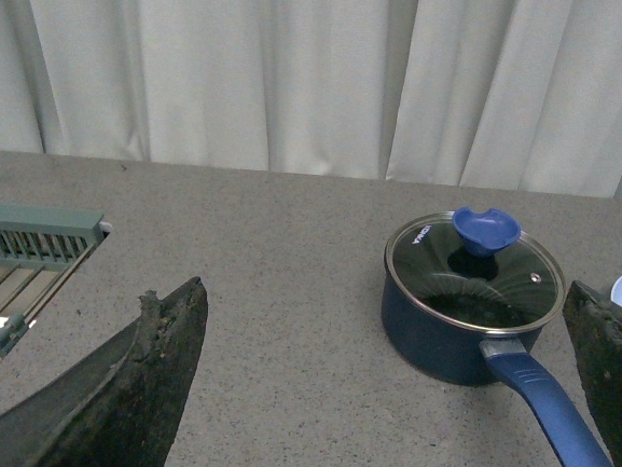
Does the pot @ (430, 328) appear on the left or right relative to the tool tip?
Right.
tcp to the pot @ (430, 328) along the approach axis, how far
194 mm.
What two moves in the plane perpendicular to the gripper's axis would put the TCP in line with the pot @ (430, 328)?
Right: 66 mm and down: 205 mm.
